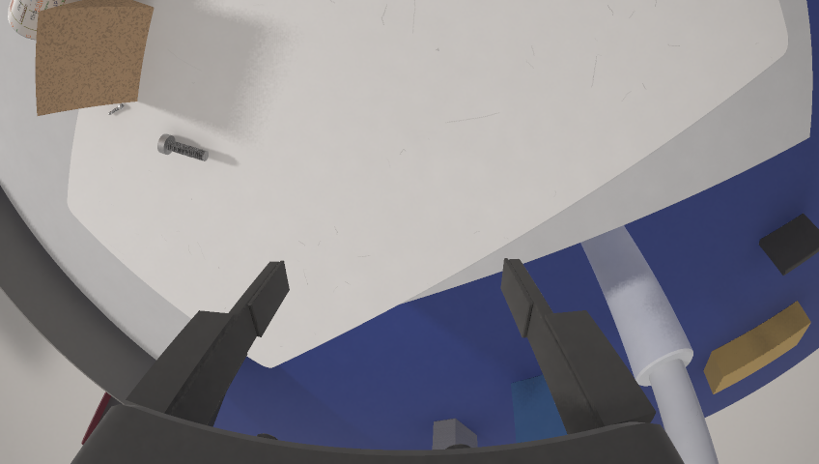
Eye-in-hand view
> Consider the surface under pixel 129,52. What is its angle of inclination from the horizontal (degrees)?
55
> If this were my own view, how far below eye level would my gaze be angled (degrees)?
52
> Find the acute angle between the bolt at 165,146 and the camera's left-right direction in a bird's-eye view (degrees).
19
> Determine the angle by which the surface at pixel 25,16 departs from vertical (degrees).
59
